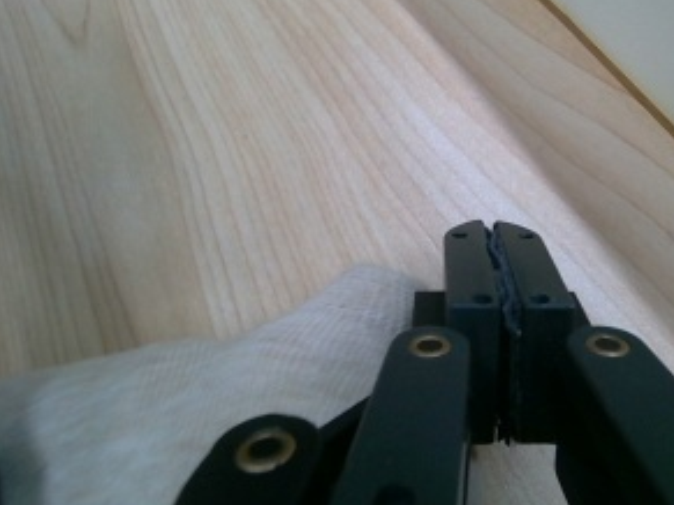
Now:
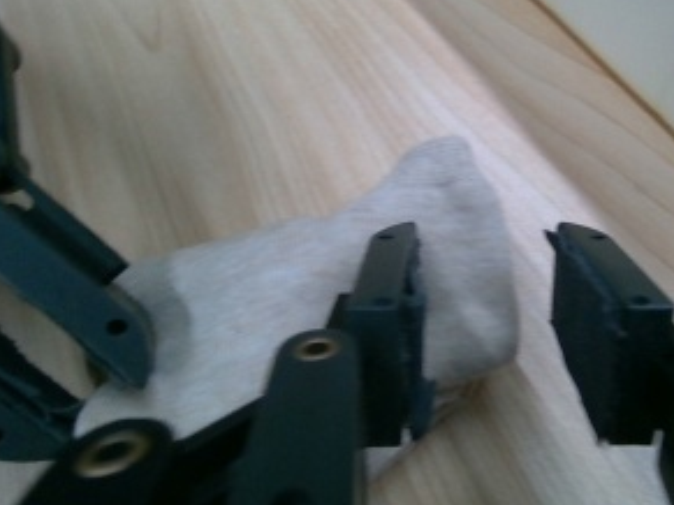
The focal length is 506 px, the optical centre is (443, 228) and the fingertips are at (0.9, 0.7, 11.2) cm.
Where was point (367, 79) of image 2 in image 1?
[342, 91]
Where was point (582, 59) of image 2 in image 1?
[601, 72]
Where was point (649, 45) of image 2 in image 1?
out of view
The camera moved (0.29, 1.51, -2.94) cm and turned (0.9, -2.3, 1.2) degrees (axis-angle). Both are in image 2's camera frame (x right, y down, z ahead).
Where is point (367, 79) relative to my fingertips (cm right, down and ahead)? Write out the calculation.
Match in image 1: (342, 91)
Lens distortion: small
Corrected for the turn = (342, 91) rotated by (-0.9, 2.3, -1.2) degrees = (361, 102)
Shift in y = 102 - 79 = 23 px
Pixels from centre = 102 - 228 = -126 px
Depth = (focal length * move down - pixels from centre * move ahead) / shift = (506 * 1.51 - (-126) * (-2.94)) / 23 = (764.06 - 370.44) / 23 = 393.62 / 23 = 17.1 cm
Right of the camera = (x - centre x) * depth / focal length = (367 - 443) * 17.1 / 506 = -2.6 cm
Down from the camera = (y - centre y) * depth / focal length = (79 - 228) * 17.1 / 506 = -5.0 cm
From the fingertips = (right, down, depth) - fingertips = (-2.6, -5.0, 17.1) - (0.9, 0.7, 11.2) = (-3.5, -5.7, 5.9) cm
Would closing now pinch that exact spot? no
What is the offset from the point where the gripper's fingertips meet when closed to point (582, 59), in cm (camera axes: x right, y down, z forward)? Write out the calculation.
Match in image 1: (601, 72)
Lens distortion: small
Corrected for the turn = (601, 72) rotated by (-0.9, 2.3, -1.2) degrees = (619, 75)
Shift in x = 619 - 582 = 37 px
Pixels from centre = 619 - 443 = 176 px
Depth = (focal length * move right - pixels from centre * move ahead) / shift = (506 * 0.29 - 176 * (-2.94)) / 37 = (146.74 - (-517.44)) / 37 = 664.18 / 37 = 18.0 cm
Right of the camera = (x - centre x) * depth / focal length = (582 - 443) * 18.0 / 506 = 4.9 cm
Down from the camera = (y - centre y) * depth / focal length = (59 - 228) * 18.0 / 506 = -6.0 cm
From the fingertips = (right, down, depth) - fingertips = (4.9, -6.0, 18.0) - (0.9, 0.7, 11.2) = (4.0, -6.7, 6.8) cm
Would closing now pinch that exact spot? no
